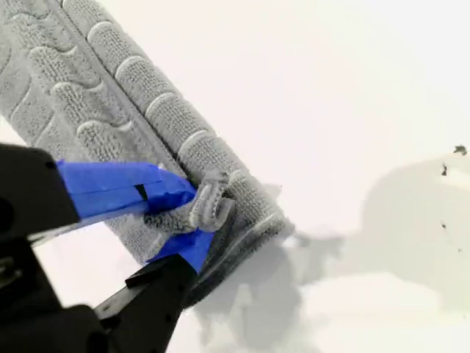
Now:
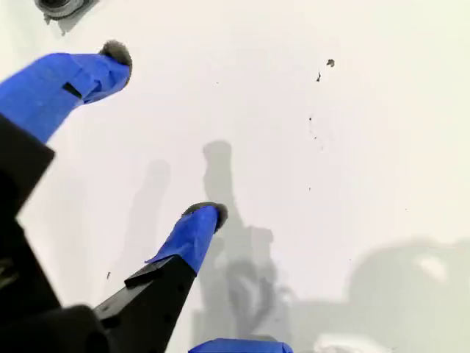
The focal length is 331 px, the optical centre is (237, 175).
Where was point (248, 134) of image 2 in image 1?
[289, 173]
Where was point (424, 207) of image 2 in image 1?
out of view
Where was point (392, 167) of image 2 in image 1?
out of view
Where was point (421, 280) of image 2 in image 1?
out of view
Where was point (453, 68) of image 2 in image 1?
out of view
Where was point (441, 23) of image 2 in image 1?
out of view
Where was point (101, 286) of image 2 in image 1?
out of view
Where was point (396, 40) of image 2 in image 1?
out of view
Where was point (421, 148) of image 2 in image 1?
out of view
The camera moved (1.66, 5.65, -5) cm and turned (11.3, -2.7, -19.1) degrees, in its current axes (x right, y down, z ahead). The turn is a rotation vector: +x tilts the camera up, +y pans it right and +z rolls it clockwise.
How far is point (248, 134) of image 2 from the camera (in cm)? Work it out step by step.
Same point in image 1: (289, 173)
Lens distortion: small
Without the rotation = (289, 173) rotated by (-11.3, 2.7, 19.1) degrees = (293, 259)
Shift in y = 259 - 134 = 125 px
Pixels from centre = 259 - 175 = 84 px
Depth = (focal length · move down - pixels from centre · move ahead) / shift = (331 · 5.65 - 84 · (-5)) / 125 = (1870.15 - (-420)) / 125 = 2290.15 / 125 = 18.3 cm
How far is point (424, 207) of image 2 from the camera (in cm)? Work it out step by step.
Same point in image 1: out of view, so can't triangulate
Depth by eye ≈ 14.2 cm
